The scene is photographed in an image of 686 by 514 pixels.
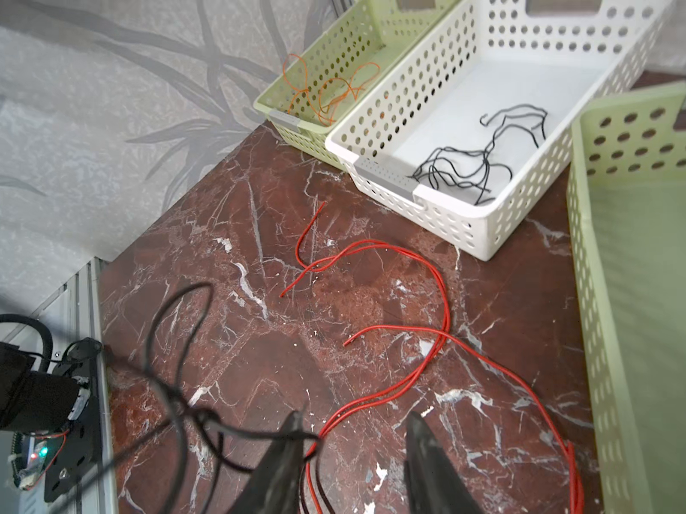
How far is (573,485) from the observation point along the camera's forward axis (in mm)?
175

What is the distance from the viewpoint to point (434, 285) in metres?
0.284

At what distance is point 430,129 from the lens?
0.388 meters

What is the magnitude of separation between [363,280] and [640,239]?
240 mm

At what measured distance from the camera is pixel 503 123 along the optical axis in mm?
327

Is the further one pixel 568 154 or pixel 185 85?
pixel 185 85

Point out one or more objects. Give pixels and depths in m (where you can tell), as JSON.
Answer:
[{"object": "thin red cables", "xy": [445, 306]}, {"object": "pale green perforated basket", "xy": [301, 138]}, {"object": "white perforated plastic basket", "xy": [452, 213], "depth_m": 0.222}]

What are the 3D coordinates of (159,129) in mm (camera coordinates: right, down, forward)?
(-359, -234, 579)

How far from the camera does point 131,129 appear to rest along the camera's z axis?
55.5 cm

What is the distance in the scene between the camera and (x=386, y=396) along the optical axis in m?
0.253

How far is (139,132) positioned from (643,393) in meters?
0.761

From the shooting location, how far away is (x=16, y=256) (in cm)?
55.1

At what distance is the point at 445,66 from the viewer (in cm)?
39.3

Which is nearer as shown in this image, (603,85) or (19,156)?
(603,85)

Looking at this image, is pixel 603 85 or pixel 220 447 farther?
pixel 220 447

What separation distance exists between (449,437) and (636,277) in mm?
185

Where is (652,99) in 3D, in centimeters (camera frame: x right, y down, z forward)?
(21.8, -10.4, 19.9)

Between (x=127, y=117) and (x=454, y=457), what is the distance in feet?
2.278
